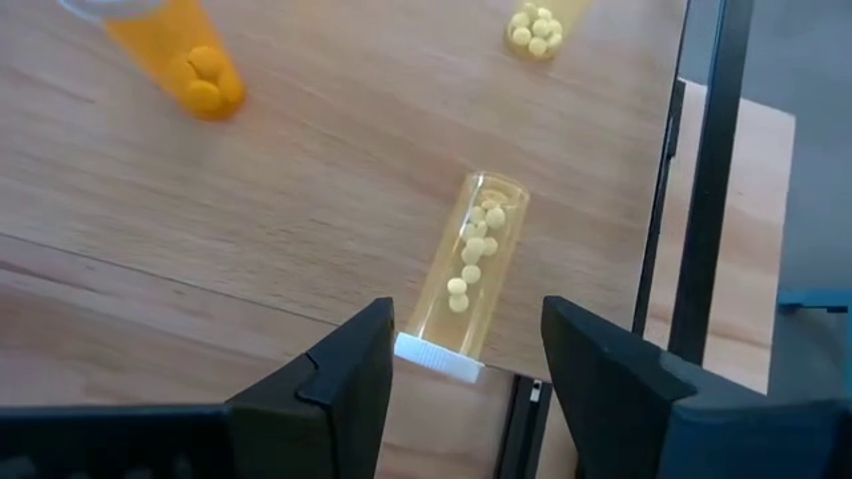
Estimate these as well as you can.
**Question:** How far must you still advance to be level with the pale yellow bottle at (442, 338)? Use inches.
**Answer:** Looks like 1 inch.

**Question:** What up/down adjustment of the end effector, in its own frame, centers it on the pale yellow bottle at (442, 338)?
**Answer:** It's 2.5 centimeters down in the gripper's frame.

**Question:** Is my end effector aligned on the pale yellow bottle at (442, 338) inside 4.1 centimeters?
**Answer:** Yes

